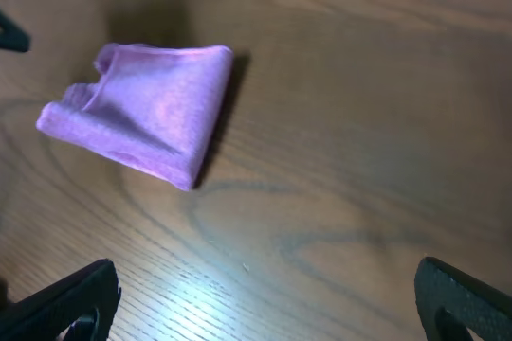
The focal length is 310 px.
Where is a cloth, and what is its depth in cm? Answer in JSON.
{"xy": [138, 117], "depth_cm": 28.8}
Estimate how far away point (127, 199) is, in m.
0.298
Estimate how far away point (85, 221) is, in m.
0.302
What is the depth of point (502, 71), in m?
0.247
